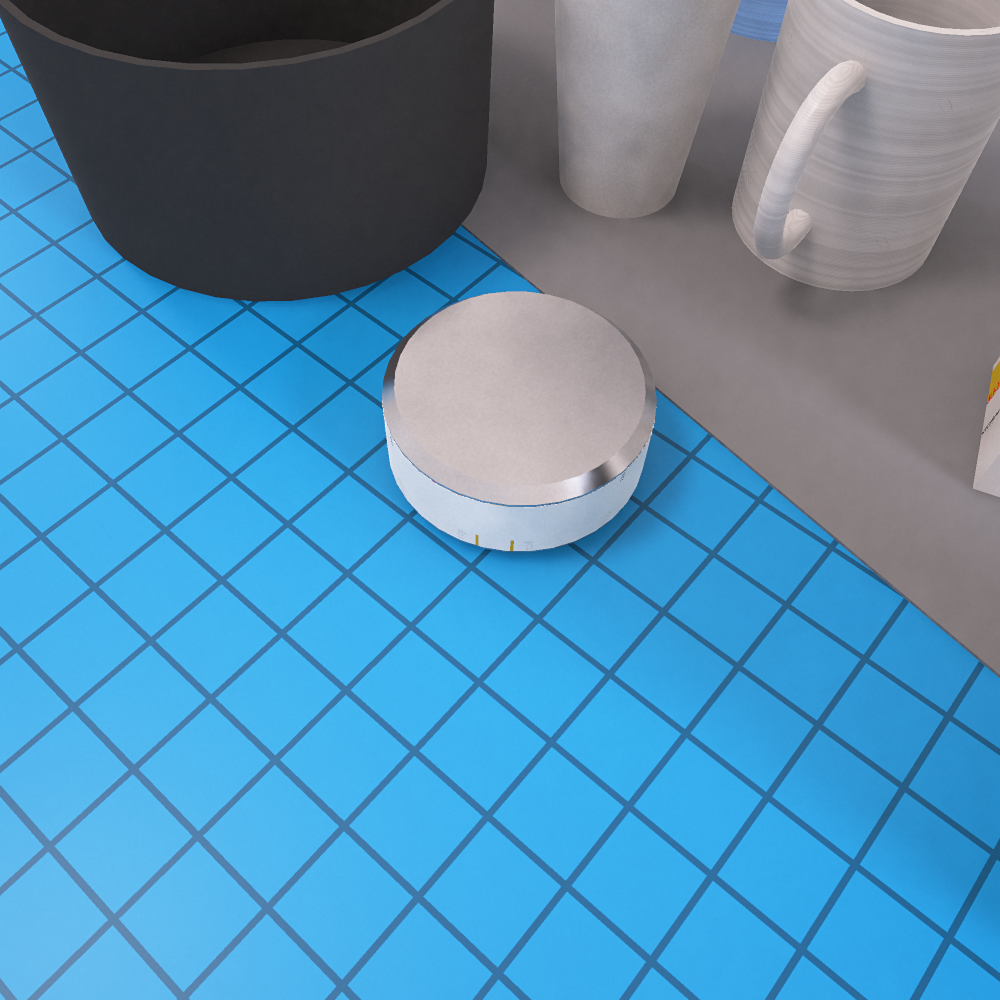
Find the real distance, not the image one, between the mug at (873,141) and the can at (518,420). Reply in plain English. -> Straight-line distance, the mug at (873,141) to the can at (518,420): 151 mm.
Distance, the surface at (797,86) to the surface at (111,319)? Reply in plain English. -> Measured in 3D, the distance from the surface at (797,86) to the surface at (111,319) is 253 mm.
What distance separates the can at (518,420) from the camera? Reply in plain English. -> The distance from the camera to the can at (518,420) is 288 mm.
